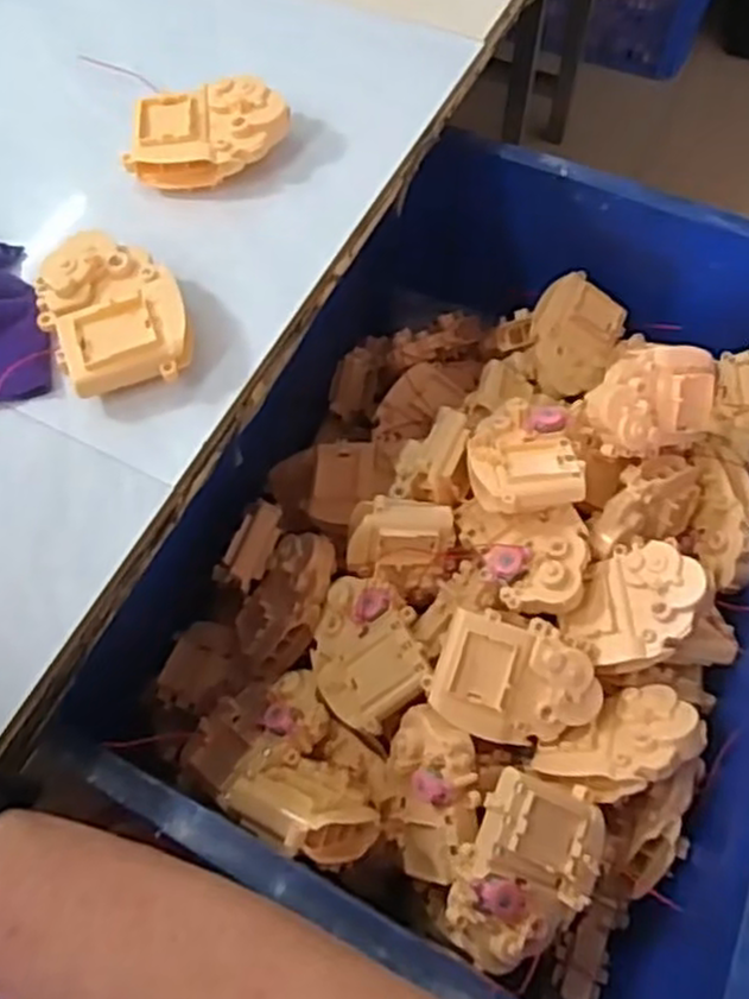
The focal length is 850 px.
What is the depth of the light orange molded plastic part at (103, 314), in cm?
45.9
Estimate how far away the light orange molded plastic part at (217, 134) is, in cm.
53.0
